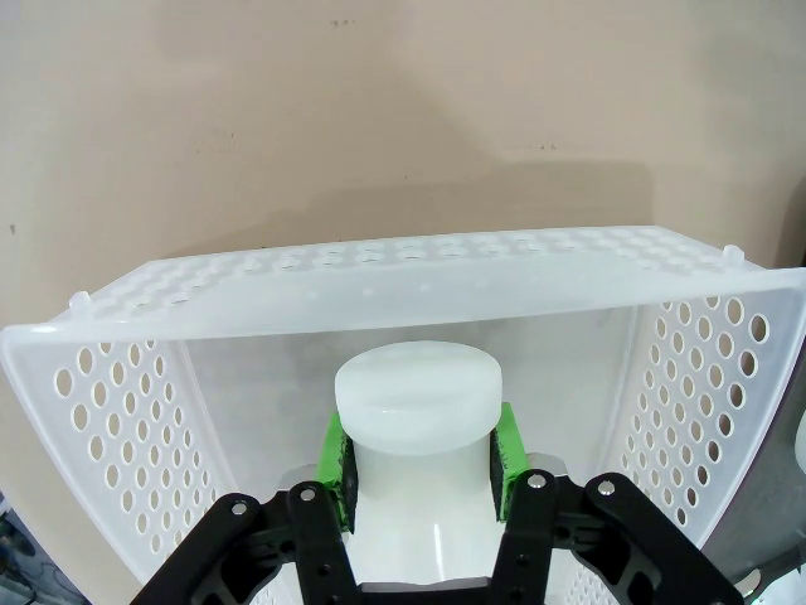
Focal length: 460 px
**Question:** Suppose the picture is shown in a mirror. Does the basket at (171, 393) then appear on the right?
**Answer:** yes

**Question:** Would the part of the basket at (171, 393) be in the half of this photo touching the neighbouring image if the neighbour went on the right?
**Answer:** no

